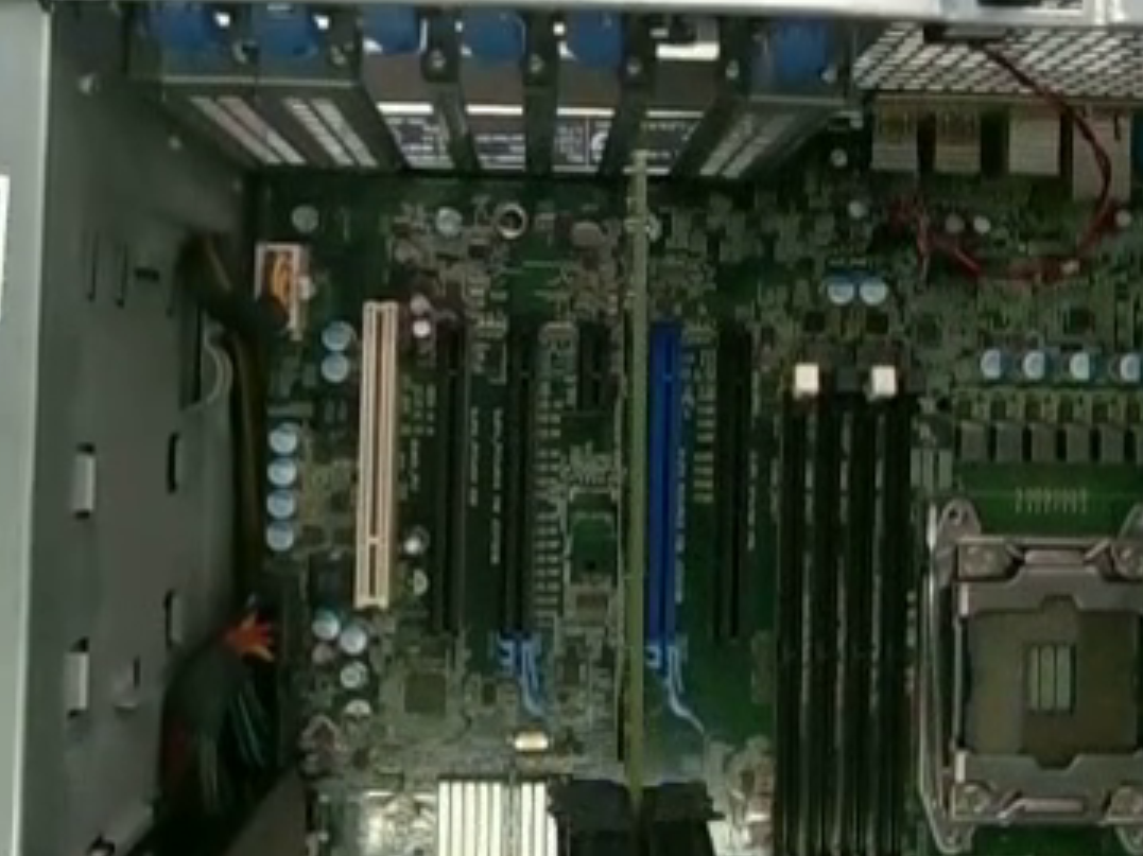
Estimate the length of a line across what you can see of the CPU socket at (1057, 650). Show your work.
Actual size ≈ 8.3 cm
Edges: (1055, 824), (1059, 538)
Apparent size = √((1059 - 1055)² + (824 - 538)²) = 286 px
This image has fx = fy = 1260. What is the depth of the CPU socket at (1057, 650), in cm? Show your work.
Distance from the camera = focal length · actual size / apparent size = 1260 · 8.3 / 286 = 36.6 cm
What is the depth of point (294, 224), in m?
0.365
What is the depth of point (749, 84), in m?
0.260
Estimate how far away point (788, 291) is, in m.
0.369
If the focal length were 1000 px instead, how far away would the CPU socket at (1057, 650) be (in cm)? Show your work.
Distance from the camera = focal length · actual size / apparent size = 1000 · 8.3 / 286 = 29.0 cm
